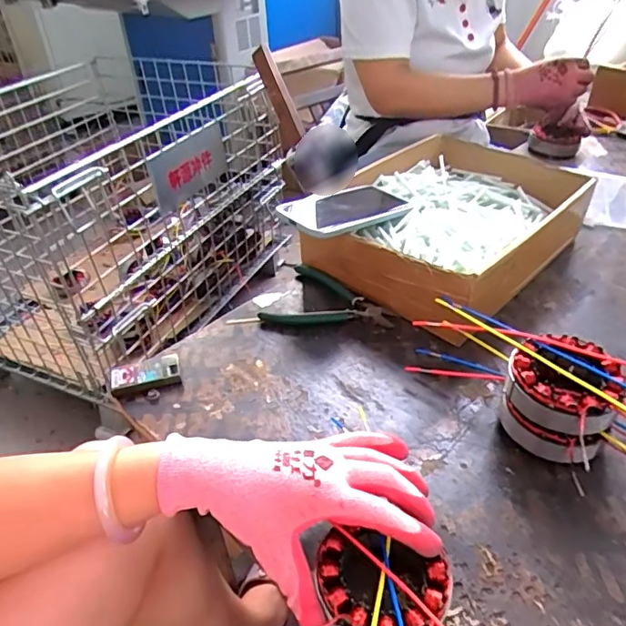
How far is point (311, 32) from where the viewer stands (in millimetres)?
2207

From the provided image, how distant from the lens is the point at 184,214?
1.222 metres

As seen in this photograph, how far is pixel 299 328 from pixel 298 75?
0.981 m

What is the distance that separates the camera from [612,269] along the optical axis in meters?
0.657

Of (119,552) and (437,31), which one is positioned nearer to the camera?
(119,552)

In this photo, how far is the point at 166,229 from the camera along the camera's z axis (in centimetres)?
124.2

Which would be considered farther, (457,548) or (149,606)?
(149,606)

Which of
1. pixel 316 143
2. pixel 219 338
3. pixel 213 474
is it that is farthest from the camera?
pixel 316 143

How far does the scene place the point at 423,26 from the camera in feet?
2.964

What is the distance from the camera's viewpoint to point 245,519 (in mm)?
329

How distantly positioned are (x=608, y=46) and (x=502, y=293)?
3.510 feet

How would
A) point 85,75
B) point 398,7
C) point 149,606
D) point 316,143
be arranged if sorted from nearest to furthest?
point 149,606
point 398,7
point 316,143
point 85,75

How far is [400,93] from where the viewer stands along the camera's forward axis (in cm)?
96.1

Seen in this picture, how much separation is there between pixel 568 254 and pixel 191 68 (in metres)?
1.282

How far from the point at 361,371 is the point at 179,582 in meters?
0.258

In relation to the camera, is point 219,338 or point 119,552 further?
point 219,338

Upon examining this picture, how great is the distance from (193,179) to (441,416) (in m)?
0.877

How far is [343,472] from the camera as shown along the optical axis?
1.124 feet

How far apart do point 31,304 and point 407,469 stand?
1.000 metres

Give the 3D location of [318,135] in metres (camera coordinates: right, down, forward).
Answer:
(0.011, -0.388, 1.130)

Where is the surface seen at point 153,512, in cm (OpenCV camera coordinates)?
(-10.5, 13.2, 34.1)

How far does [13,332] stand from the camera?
3.878ft

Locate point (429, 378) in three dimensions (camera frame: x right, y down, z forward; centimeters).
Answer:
(11.5, 6.4, 51.0)
